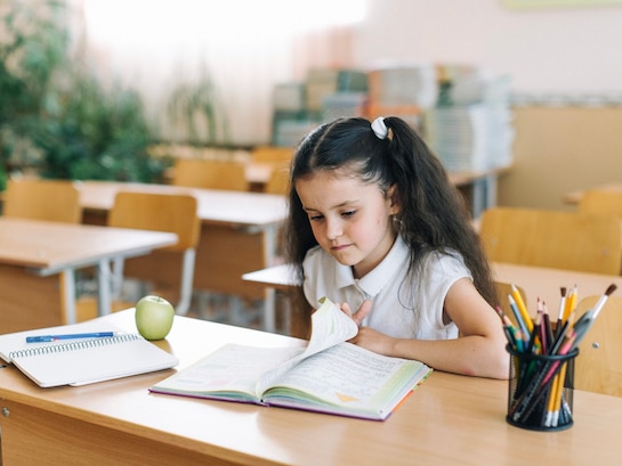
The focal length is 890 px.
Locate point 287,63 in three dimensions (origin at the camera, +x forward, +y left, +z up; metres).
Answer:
(5.37, 0.14, 1.02)

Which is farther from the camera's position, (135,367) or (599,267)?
(599,267)

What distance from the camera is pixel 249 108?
5575 mm

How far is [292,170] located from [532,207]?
331cm

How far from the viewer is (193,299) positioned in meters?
4.60

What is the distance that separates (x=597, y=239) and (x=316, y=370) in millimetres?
1458

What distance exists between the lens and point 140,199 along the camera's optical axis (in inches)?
130

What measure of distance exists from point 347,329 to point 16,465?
1.96 feet

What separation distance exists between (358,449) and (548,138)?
3.80 meters

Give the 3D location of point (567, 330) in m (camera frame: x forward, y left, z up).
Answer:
(1.18, -0.34, -0.13)

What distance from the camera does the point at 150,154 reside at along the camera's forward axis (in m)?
5.02

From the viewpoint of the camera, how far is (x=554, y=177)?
15.3 ft

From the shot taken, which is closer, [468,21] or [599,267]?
[599,267]

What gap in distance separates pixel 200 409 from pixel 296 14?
169 inches

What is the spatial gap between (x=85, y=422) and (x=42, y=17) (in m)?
5.05

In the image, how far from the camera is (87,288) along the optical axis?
3.75 metres

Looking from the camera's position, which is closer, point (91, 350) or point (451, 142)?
point (91, 350)

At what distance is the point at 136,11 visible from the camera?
589cm

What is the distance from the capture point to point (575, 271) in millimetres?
2537

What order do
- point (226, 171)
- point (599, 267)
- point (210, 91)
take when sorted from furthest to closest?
point (210, 91)
point (226, 171)
point (599, 267)

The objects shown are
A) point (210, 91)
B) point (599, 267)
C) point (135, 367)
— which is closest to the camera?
point (135, 367)

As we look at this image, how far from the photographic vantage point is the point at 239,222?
321 cm

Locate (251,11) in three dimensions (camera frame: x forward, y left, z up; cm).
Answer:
(545, 36, 135)
